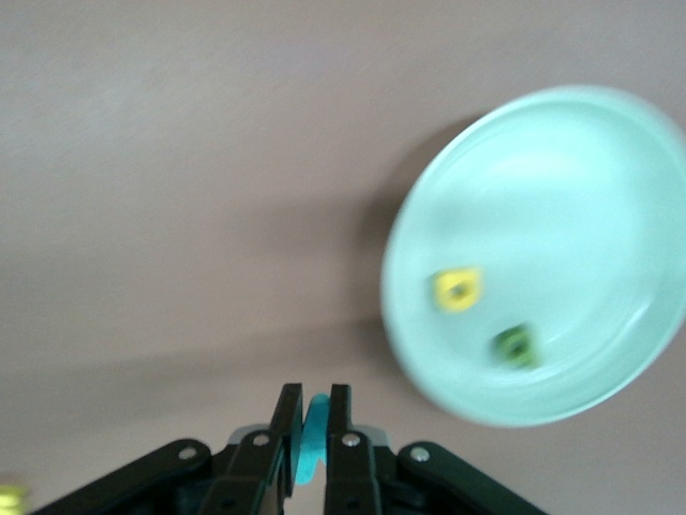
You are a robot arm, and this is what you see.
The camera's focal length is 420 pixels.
Prompt: Less than 6 cm between the lens and pixel column 437, row 474? Write 1 for yes and 0 for no.
Response: 0

Prompt: Is there a dark green letter in view? Write 1 for yes and 0 for no.
Response: 1

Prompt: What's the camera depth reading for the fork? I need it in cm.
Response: I can't see the fork here.

Prompt: What's the distance to pixel column 568, row 277 from the camera position? I need it in cm.
Response: approx. 26.4 cm

